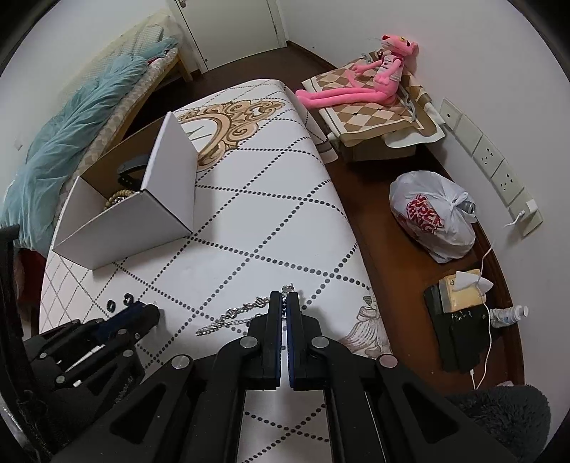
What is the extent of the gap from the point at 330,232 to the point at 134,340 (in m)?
0.17

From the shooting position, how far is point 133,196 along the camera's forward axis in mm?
129

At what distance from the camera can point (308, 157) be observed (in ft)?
0.67

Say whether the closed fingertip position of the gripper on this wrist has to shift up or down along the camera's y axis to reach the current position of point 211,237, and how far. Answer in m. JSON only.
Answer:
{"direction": "up", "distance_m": 0.041}

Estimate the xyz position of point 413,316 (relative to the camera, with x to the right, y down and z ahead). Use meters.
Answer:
(0.352, 0.202, 0.495)

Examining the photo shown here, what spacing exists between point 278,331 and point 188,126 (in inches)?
13.12

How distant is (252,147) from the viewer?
22.7cm

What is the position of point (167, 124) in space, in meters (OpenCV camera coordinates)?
(-0.112, -0.113, 0.168)

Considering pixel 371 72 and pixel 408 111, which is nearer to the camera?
pixel 408 111

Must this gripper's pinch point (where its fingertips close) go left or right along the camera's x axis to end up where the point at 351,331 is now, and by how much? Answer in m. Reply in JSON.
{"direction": "right", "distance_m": 0.044}

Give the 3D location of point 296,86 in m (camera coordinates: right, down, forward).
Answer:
(0.082, -0.974, 1.123)

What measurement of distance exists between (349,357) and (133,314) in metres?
0.16

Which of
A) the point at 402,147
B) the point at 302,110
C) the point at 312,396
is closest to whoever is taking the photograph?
the point at 312,396

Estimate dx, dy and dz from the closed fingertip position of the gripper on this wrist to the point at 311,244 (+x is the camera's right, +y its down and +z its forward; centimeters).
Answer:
(2.0, -3.5, 3.5)

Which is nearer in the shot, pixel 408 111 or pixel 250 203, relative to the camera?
pixel 250 203

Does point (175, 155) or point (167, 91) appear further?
point (167, 91)

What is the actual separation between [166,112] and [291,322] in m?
1.96

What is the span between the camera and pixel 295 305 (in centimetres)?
11.0

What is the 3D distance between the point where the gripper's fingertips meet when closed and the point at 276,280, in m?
0.03

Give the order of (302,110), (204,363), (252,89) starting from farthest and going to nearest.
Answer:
(302,110) > (252,89) > (204,363)

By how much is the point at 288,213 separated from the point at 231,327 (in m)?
0.10

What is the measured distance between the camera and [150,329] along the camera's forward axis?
159 mm

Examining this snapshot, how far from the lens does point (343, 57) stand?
87.3 cm

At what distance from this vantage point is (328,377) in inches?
2.48

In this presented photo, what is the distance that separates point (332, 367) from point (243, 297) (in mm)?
102

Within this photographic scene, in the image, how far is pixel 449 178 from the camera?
553 millimetres

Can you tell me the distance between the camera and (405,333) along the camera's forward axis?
482 mm
